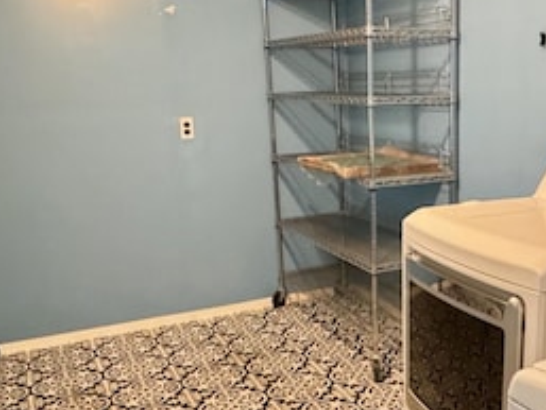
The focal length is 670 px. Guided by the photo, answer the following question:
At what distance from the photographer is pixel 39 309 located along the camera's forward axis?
11.8 feet

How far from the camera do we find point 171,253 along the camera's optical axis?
12.3 ft

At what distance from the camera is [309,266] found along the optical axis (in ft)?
13.3

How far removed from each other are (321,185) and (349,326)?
0.90 metres

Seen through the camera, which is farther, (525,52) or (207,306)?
(207,306)

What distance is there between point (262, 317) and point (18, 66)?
168 centimetres

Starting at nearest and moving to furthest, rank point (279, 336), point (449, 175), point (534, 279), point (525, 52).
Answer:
point (534, 279)
point (525, 52)
point (449, 175)
point (279, 336)

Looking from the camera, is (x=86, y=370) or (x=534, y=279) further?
(x=86, y=370)

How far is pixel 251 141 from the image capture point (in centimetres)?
379

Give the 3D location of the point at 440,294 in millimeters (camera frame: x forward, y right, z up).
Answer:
(1741, 451, -240)

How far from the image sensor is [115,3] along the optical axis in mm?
3491

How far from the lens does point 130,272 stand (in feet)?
12.1

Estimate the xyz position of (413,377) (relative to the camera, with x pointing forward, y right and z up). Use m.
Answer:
(1.97, 0.43, -0.52)

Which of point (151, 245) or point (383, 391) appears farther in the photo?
point (151, 245)

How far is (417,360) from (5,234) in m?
2.31

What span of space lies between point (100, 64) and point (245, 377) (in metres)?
1.67

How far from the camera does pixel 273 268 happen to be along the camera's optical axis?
3.93 m

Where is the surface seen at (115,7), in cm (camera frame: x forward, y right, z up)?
(350, -72, 93)

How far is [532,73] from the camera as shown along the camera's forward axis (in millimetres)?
2383

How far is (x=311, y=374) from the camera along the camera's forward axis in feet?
9.74

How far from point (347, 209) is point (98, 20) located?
1623 millimetres

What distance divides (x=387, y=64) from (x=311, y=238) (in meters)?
0.98

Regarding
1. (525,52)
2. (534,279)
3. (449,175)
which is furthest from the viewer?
(449,175)
